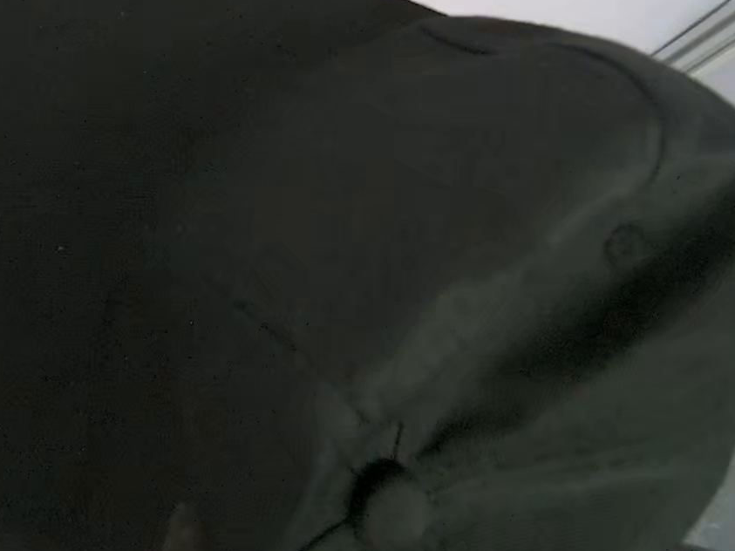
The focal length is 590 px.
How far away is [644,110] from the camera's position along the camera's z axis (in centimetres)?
9.9

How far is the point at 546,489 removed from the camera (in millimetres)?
113

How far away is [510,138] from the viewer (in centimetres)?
9.7

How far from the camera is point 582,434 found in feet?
0.371

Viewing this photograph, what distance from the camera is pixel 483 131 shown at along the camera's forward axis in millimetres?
98

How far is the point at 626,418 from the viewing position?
11.7 centimetres

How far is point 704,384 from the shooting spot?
0.125 meters

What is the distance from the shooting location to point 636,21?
0.659 metres

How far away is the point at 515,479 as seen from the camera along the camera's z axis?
0.108m

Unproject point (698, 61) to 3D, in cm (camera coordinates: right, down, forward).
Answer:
(33.2, -21.6, 71.2)
